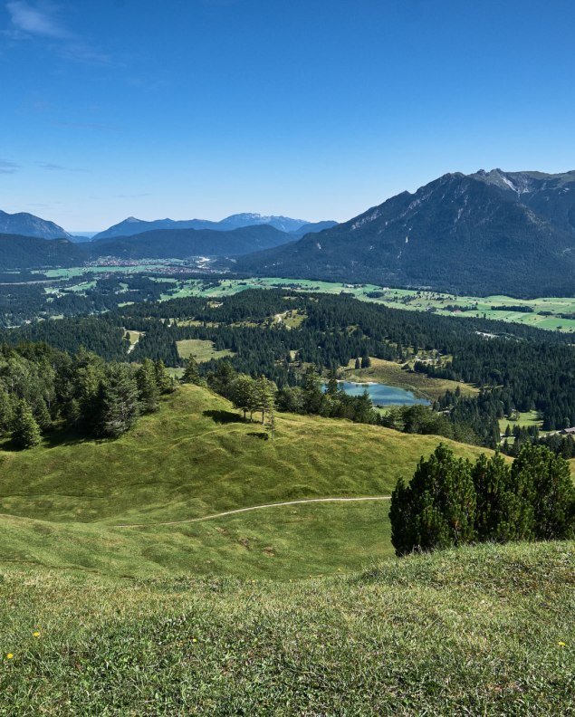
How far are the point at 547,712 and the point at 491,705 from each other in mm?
1621

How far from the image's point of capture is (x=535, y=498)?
4278cm

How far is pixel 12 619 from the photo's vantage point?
73.0 feet

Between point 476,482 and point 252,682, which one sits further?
point 476,482

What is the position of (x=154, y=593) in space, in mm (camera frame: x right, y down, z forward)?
(-8674, 15312, 28766)

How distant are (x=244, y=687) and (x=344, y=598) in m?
9.91

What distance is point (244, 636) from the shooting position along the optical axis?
1816 cm

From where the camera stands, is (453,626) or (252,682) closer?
(252,682)

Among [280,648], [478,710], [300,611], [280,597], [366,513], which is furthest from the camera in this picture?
[366,513]

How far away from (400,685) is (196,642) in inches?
316

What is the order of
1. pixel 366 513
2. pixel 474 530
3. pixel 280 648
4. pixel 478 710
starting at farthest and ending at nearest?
pixel 366 513
pixel 474 530
pixel 280 648
pixel 478 710

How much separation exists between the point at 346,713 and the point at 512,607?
13149 mm

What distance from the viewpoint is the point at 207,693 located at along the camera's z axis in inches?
583

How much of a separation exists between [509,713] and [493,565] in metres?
14.8

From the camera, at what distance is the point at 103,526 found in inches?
2795

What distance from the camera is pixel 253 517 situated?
79125 mm

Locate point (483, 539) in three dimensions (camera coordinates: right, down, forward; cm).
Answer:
(1804, 1659, 4053)

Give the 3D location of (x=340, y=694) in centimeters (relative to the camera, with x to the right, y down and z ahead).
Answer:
(173, 1110, 1457)

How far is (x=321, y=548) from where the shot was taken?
67.6 meters

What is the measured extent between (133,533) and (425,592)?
53.2 metres

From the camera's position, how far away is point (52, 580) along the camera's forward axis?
32.5 meters

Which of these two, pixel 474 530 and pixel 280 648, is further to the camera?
pixel 474 530

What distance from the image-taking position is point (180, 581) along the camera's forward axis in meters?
35.4
